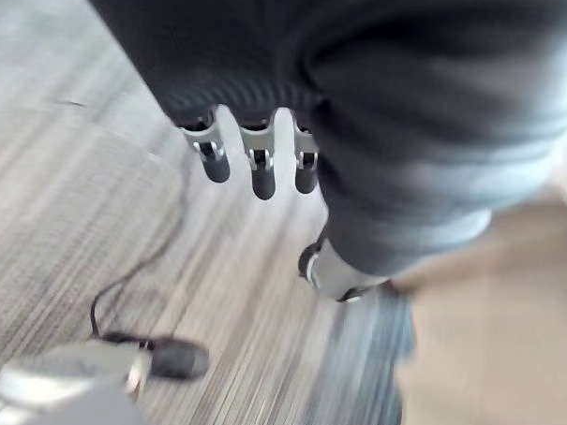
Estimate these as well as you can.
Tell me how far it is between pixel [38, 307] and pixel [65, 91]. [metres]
0.403
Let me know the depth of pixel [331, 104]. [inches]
2.5
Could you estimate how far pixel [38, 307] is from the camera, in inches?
18.2
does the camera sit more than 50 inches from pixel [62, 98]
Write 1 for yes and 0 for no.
0
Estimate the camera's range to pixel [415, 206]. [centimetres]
7.8
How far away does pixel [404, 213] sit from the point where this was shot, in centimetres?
8.3
